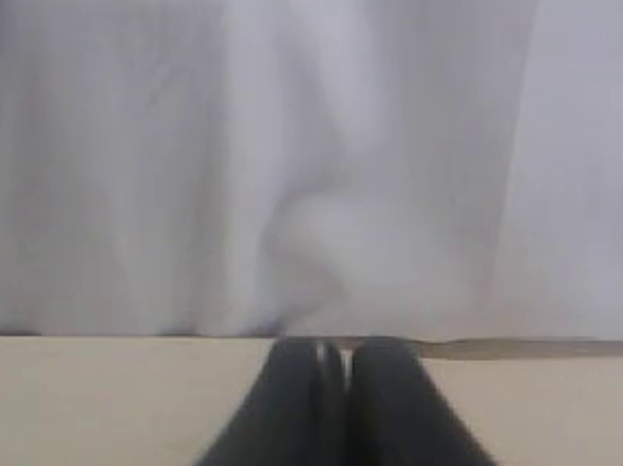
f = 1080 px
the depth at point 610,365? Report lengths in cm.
That's 70.3 centimetres.
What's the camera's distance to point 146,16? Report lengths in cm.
Looks like 61.5 centimetres.
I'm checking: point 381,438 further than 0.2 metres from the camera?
no
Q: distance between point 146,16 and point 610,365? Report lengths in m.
Looks like 0.367 metres.
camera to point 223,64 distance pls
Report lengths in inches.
I'd say 24.8 inches.
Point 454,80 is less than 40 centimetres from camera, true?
no
